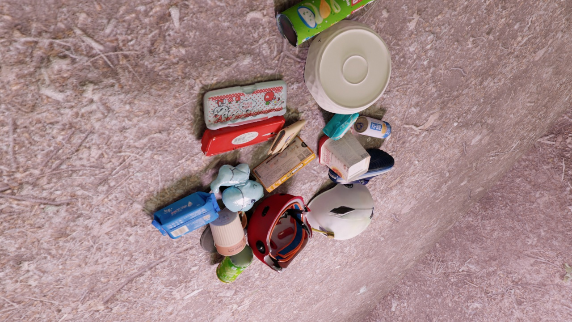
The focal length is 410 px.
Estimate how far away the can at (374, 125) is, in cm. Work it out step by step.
Edge pixels: (354, 123), (390, 132)
True span ≈ 11.2 cm
Apparent span = √((390 - 354)² + (132 - 123)²) = 37 px
Depth = focal length × true span / apparent span = 410 × 11.2 / 37 = 124.1 cm
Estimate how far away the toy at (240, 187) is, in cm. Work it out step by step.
Edge pixels: (219, 168), (253, 204)
True span ≈ 12.4 cm
Apparent span = √((253 - 219)² + (204 - 168)²) = 50 px
Depth = focal length × true span / apparent span = 410 × 12.4 / 50 = 101.7 cm
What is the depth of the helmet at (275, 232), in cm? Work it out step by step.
Edge pixels: (279, 193), (279, 272)
True span ≈ 22.6 cm
Apparent span = 272 - 193 = 79 px
Depth = focal length × true span / apparent span = 410 × 22.6 / 79 = 117.3 cm
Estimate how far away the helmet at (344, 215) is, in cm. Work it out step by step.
Edge pixels: (306, 214), (373, 214)
True span ≈ 23.1 cm
Apparent span = 373 - 306 = 67 px
Depth = focal length × true span / apparent span = 410 × 23.1 / 67 = 141.4 cm
